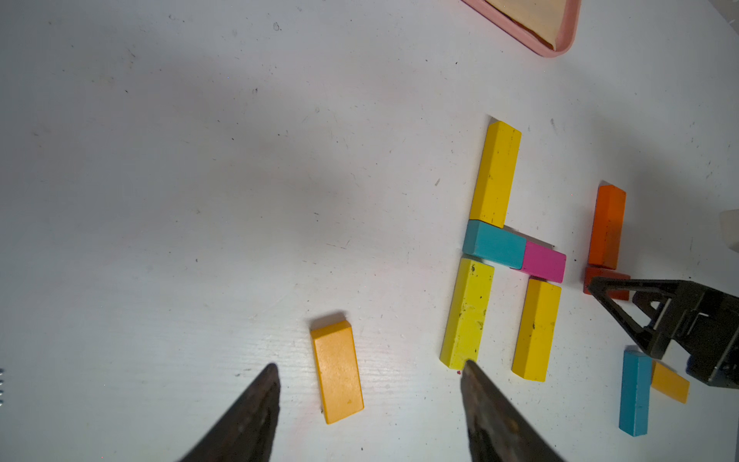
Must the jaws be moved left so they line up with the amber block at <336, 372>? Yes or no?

yes

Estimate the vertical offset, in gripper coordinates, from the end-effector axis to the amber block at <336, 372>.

8.0 centimetres down

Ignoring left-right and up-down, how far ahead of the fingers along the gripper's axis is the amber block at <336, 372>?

5.8 centimetres

